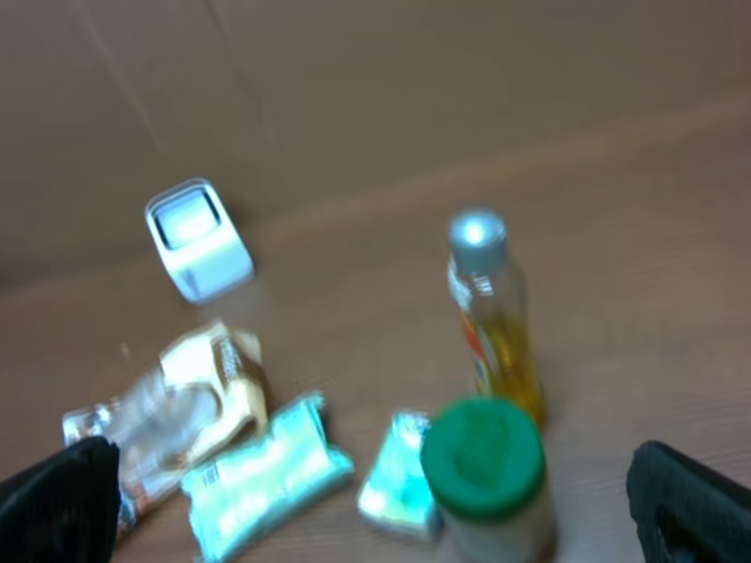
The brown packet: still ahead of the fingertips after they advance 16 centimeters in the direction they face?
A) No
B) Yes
B
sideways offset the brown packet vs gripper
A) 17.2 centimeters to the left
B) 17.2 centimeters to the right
A
